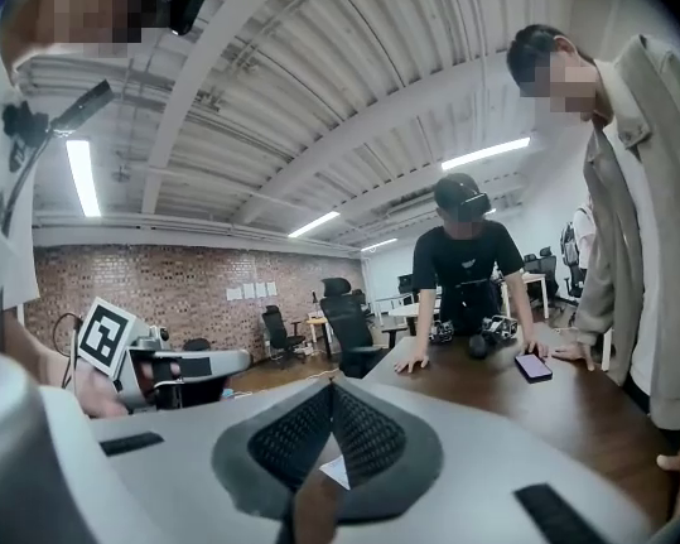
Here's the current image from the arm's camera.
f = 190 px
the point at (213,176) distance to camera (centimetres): 219.5
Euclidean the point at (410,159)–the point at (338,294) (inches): 99.7
